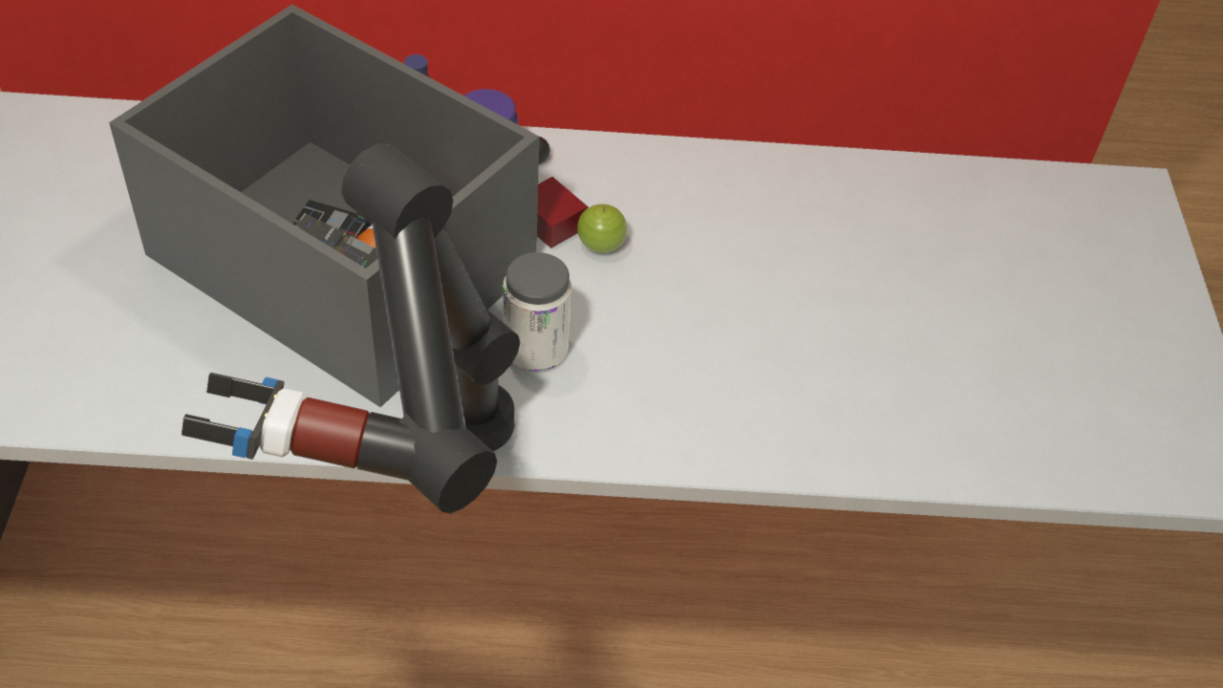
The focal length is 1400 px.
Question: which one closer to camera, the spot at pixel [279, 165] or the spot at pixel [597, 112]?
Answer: the spot at pixel [279, 165]

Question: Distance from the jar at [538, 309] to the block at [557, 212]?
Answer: approx. 0.25 metres

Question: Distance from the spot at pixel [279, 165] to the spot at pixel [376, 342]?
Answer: approx. 0.46 metres

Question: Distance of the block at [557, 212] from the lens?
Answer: approx. 1.83 metres

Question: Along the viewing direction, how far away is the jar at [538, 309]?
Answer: approx. 1.62 metres

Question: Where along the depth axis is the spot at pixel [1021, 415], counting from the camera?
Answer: approx. 1.71 metres

